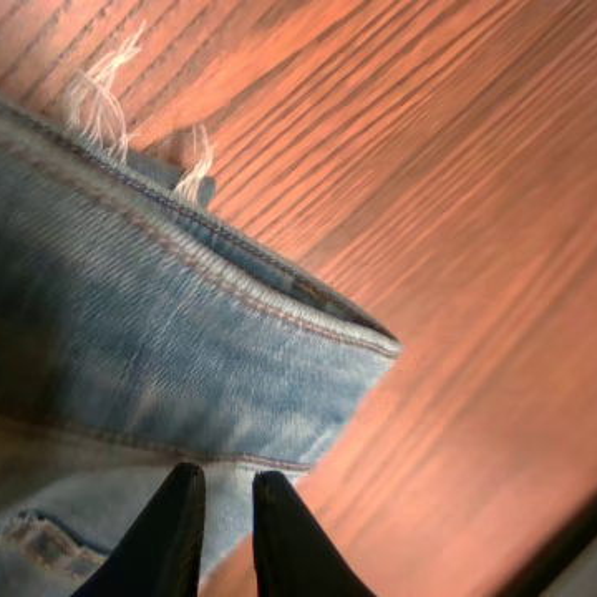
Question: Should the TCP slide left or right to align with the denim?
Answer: Left.

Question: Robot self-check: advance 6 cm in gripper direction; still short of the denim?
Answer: Yep.

